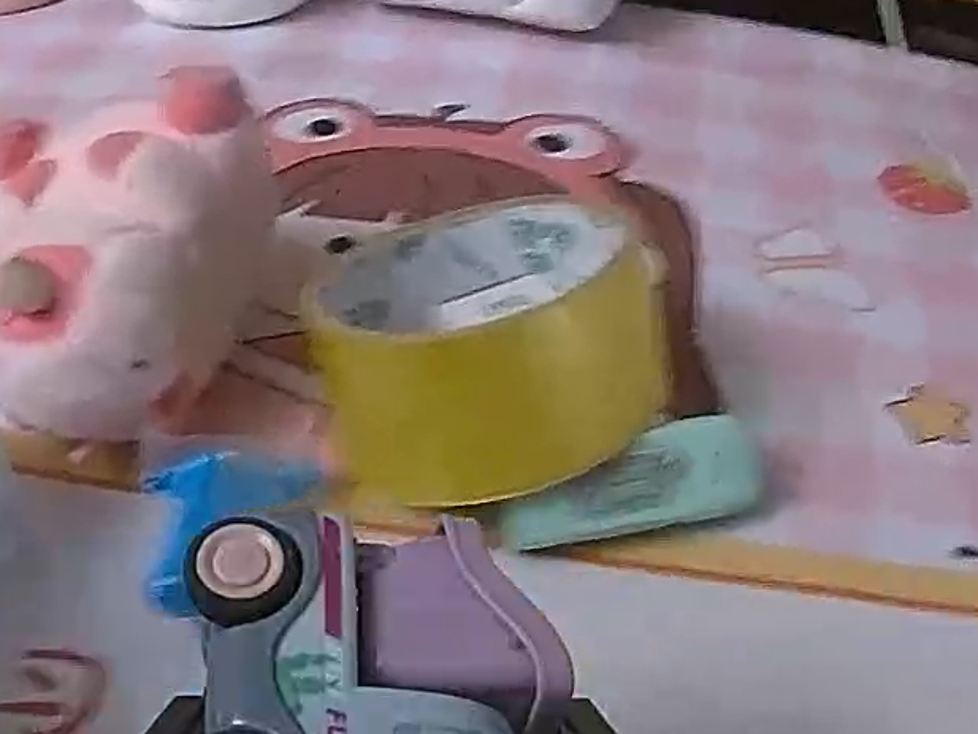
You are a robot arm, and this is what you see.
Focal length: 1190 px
### In a mirrored copy of the camera image, which side of the mint card @ (641, 479) would the yellow tape roll @ (489, 360) appear on: left or right?
right

### If this photo were turned upside down, which would then appear higher in it: the yellow tape roll @ (489, 360) or the mint card @ (641, 479)?
the mint card

### Panning which way, right or left, would be sensible if you want the pink plush pig @ (118, 257) centred in the shot?
left

### Suppose an object were set at the exact midpoint of the pink plush pig @ (118, 257) and the yellow tape roll @ (489, 360). Would it show up left of the pink plush pig @ (118, 257) in the image?
no

